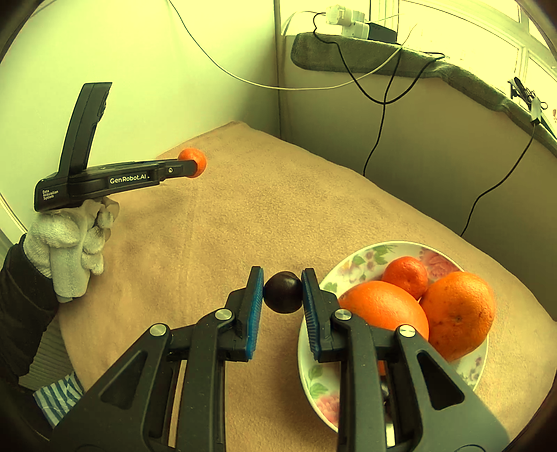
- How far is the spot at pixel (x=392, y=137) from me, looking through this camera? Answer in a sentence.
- From the viewpoint of this photo, the spot at pixel (x=392, y=137) is 13.0 in away.
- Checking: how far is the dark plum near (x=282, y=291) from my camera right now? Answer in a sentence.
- The distance between the camera and the dark plum near (x=282, y=291) comes out to 4.5 in.
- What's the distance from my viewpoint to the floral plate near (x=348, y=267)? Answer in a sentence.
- The camera sees the floral plate near (x=348, y=267) at a depth of 6.6 in.
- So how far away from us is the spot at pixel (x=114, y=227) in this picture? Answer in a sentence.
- The spot at pixel (x=114, y=227) has a depth from the camera of 9.5 in.
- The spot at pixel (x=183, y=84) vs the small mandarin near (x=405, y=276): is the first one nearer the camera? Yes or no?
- no
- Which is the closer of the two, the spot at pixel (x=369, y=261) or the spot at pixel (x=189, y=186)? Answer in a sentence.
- Checking the spot at pixel (x=369, y=261) against the spot at pixel (x=189, y=186), the one with less depth is the spot at pixel (x=369, y=261).
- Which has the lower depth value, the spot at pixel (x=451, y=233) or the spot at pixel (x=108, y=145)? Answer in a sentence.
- Of the two, the spot at pixel (x=451, y=233) and the spot at pixel (x=108, y=145), the one nearest the camera is the spot at pixel (x=451, y=233).
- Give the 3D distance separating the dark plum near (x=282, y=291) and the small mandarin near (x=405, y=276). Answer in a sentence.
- The real-world distance between the dark plum near (x=282, y=291) and the small mandarin near (x=405, y=276) is approximately 4.0 in.
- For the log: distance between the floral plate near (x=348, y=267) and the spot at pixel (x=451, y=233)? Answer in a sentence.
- Taking depth into account, the floral plate near (x=348, y=267) and the spot at pixel (x=451, y=233) are 7.0 in apart.
